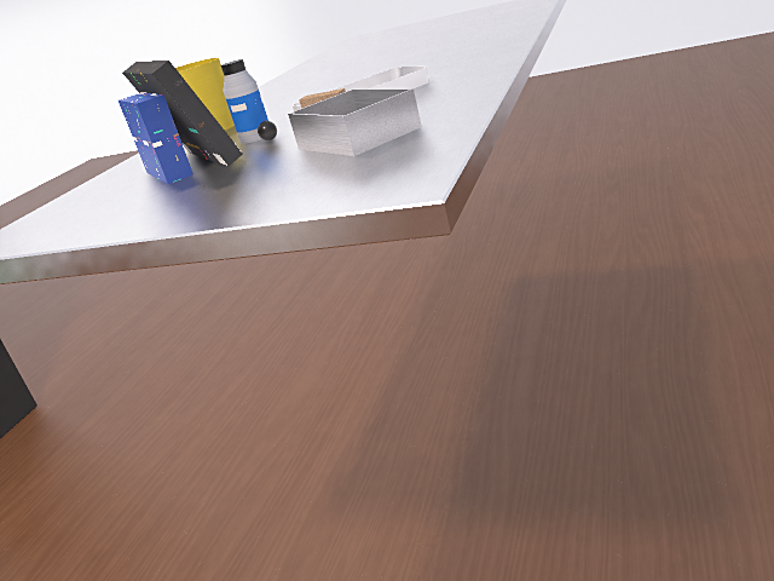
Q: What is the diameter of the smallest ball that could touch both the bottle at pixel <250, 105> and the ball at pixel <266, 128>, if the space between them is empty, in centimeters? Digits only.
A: 1.2
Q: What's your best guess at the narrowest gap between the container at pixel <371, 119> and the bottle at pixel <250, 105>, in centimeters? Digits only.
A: 12.6
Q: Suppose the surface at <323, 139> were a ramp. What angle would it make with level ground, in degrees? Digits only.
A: 90
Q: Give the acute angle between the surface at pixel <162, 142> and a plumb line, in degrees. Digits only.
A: 0
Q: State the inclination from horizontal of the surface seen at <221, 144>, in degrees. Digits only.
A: 89
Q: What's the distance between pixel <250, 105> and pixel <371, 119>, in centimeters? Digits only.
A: 24.7
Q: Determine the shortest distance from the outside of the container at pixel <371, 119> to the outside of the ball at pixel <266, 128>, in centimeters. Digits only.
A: 8.9
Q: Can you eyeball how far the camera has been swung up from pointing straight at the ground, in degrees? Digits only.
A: 65
